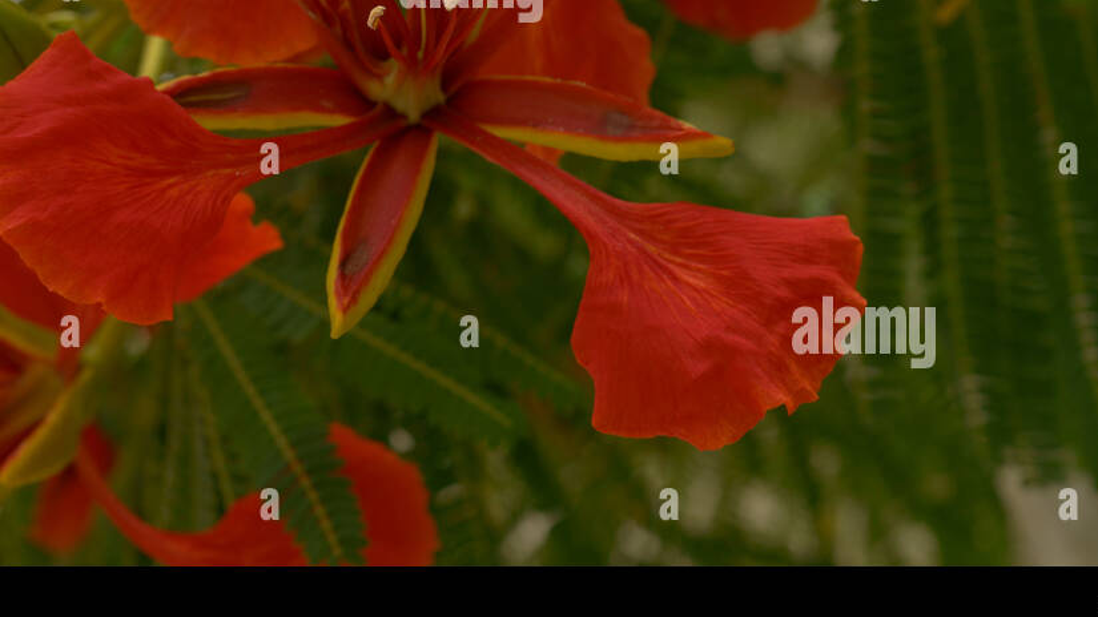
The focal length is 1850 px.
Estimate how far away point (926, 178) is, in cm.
33.4
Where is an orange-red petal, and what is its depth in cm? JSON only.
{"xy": [690, 301], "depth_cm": 22.7}
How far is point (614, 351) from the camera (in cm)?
22.6
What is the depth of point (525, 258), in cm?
34.2
